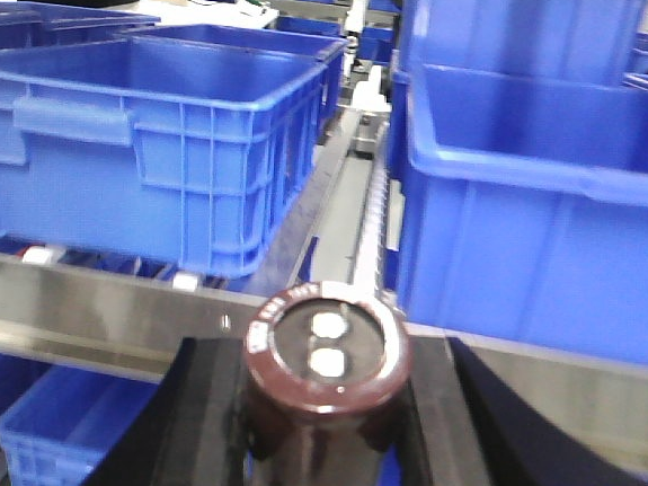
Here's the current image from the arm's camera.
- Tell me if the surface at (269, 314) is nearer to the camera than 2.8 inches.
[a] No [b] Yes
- a
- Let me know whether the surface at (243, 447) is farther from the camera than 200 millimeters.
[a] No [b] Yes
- a
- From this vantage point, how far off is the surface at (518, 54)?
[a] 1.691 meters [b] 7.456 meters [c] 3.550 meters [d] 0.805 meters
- d
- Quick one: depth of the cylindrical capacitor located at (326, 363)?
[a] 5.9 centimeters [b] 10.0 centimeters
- b
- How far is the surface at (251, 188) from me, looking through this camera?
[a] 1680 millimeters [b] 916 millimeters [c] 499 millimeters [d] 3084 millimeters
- c
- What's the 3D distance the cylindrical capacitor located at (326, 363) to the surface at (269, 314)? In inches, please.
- 0.6 inches
